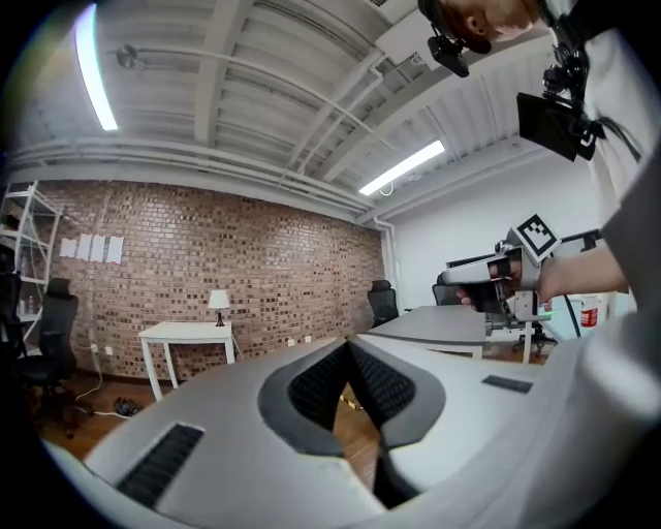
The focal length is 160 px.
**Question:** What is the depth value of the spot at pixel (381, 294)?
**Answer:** ~2.33 meters

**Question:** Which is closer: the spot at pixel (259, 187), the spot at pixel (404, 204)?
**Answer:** the spot at pixel (259, 187)

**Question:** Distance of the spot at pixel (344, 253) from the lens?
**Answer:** ~2.75 meters

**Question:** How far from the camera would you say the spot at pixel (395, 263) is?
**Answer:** ~2.95 meters

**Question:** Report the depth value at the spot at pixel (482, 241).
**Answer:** ~1.97 meters

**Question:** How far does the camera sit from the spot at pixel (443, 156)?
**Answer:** ~1.87 meters

